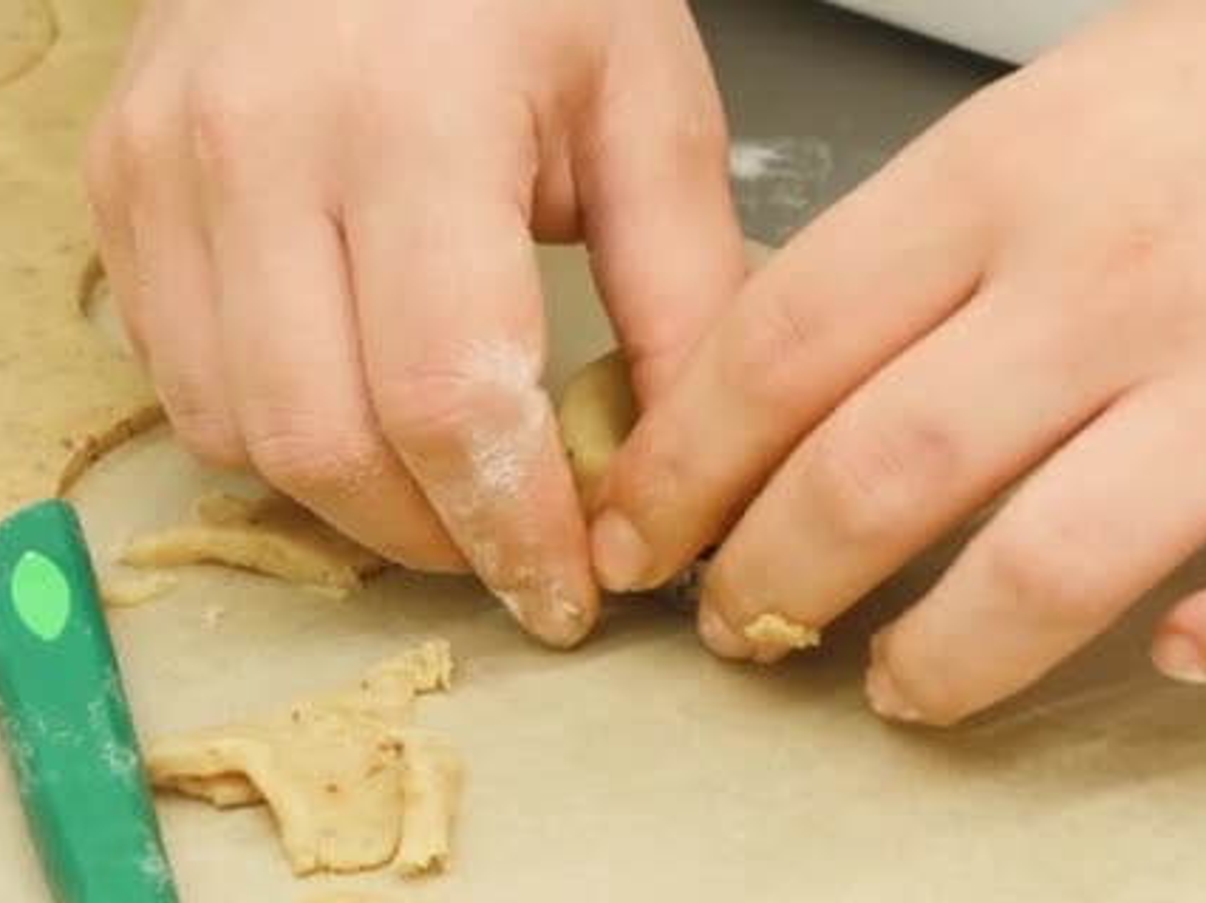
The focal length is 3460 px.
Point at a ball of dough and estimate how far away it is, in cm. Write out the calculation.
Position in the image: (595, 420)
Opposite edges: (584, 505), (612, 352)
Span in the image = sqrt((612 - 584)^2 + (505 - 352)^2) = 156 px
True span ≈ 2.7 cm
Distance from the camera = focal length * true span / span in the image = 3460 * 2.7 / 156 = 59.9 cm
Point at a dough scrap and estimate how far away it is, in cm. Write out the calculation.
Position in the image: (332, 768)
Opposite edges: (151, 779), (457, 762)
Span in the image = sqrt((457 - 151)^2 + (779 - 762)^2) = 306 px
True span ≈ 4.9 cm
Distance from the camera = focal length * true span / span in the image = 3460 * 4.9 / 306 = 55.4 cm
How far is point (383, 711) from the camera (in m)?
0.570
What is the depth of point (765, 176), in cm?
76.2
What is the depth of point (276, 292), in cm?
56.6
